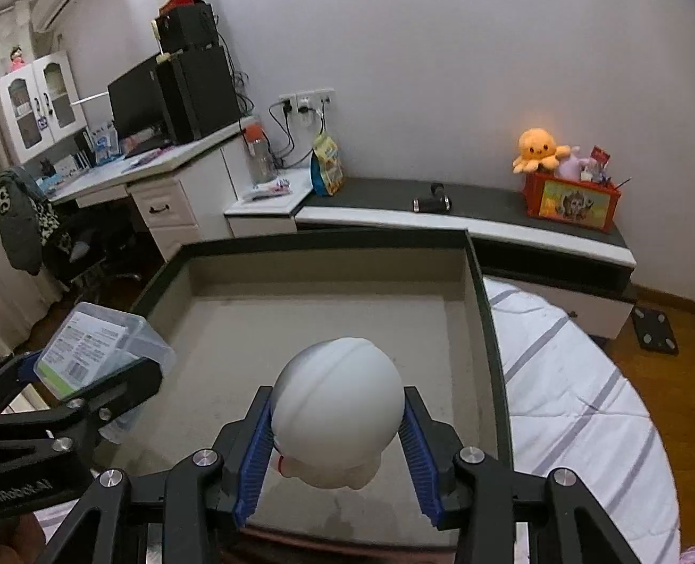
**Question:** When you look at this photo, can you tell me which of the two, the striped sheet at pixel (580,401) or the snack bag at pixel (327,164), is positioned farther away from the camera that took it?
**Answer:** The snack bag

**Question:** Depth estimate for the black tower at pixel (198,93), please. Measure in inches.
**Answer:** Approx. 39.1 inches

**Question:** Which has the larger distance to the camera, the white desk at pixel (166,162) or the power strip at pixel (308,98)?
**Answer:** The power strip

**Question:** What's the camera's distance to the dark ledge at pixel (490,205)? Measure in inches.
**Answer:** Approx. 41.0 inches

**Question:** Which one's nearer, the red box at pixel (574,202) or the black monitor at pixel (134,95)?
**Answer:** The red box

**Question:** Tell me how far it is between the power strip at pixel (308,98) and the striped sheet at pixel (580,401). Measure in inches.
**Answer:** Approx. 52.1 inches

**Question:** What is the Euclidean distance between the bottle at pixel (259,154) and the snack bag at pixel (327,164)? Measure in inches.
**Answer:** Approx. 12.4 inches

